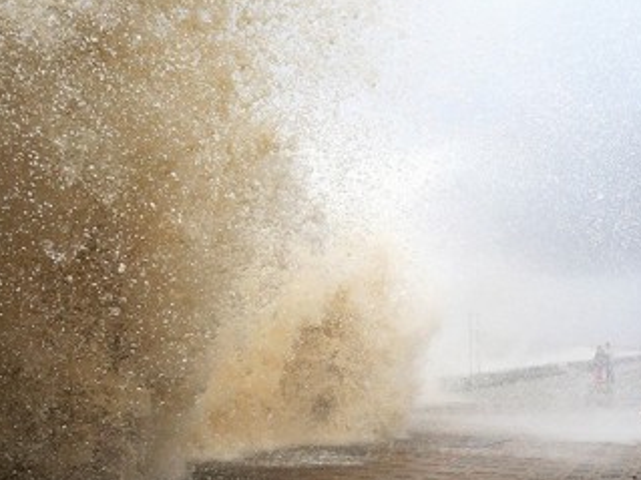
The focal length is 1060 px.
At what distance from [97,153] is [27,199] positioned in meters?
0.82

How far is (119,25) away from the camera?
10.5m

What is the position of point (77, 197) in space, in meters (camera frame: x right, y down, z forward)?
(-2.28, -0.39, 10.07)

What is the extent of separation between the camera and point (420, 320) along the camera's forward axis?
2086 cm

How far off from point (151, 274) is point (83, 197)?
1101mm

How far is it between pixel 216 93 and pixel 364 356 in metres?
8.17

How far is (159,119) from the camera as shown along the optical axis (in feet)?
35.2

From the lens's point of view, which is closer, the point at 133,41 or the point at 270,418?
the point at 133,41

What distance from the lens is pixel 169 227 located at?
1079 centimetres

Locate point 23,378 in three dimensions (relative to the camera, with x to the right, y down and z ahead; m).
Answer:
(-2.69, 1.26, 9.66)

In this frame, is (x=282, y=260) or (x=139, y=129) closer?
(x=139, y=129)

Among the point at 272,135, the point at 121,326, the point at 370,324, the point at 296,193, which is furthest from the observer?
the point at 370,324

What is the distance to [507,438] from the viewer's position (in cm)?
1702

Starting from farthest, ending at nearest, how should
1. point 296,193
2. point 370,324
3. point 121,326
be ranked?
point 370,324 → point 296,193 → point 121,326

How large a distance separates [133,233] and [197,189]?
0.97m

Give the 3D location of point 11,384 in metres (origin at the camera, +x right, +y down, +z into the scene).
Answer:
(-2.77, 1.30, 9.58)

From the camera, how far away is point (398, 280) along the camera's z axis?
67.7 feet

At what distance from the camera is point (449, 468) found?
12764 millimetres

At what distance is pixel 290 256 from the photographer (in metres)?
18.6

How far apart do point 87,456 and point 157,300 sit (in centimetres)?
172

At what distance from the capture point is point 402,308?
67.1 feet

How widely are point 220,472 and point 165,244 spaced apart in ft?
10.5

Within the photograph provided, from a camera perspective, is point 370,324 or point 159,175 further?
point 370,324
